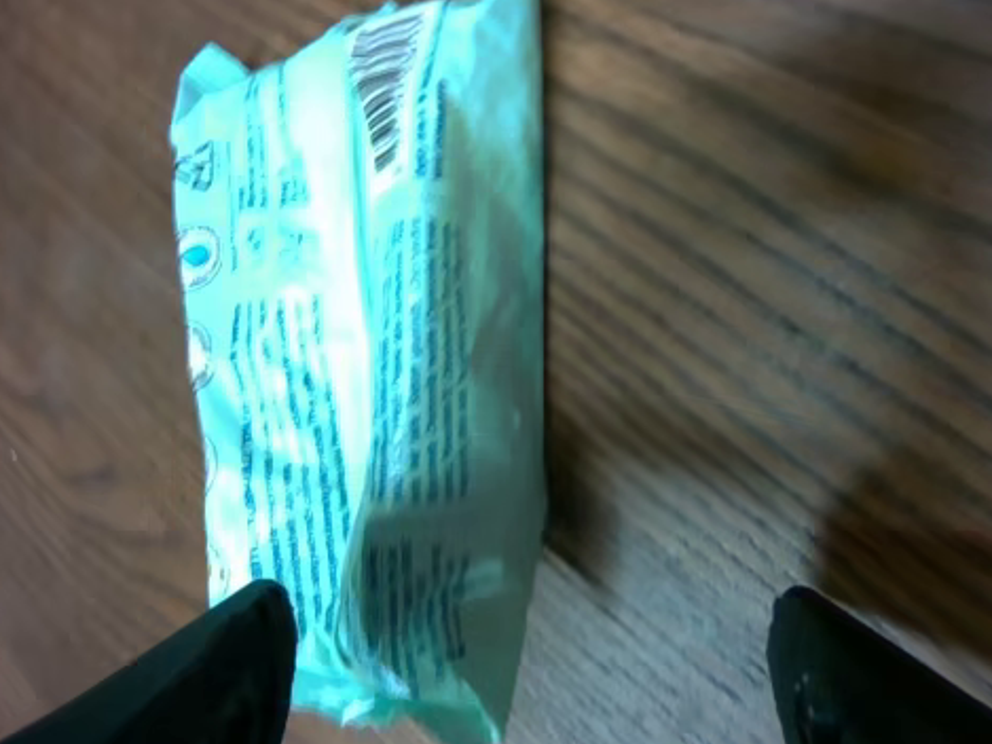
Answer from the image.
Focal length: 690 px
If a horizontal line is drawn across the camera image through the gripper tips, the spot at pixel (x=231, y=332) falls above it.
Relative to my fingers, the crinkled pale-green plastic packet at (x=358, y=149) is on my left.
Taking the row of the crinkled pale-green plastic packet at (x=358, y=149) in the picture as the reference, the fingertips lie below it.
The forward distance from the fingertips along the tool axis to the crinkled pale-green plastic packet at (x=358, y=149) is 3.6 centimetres.
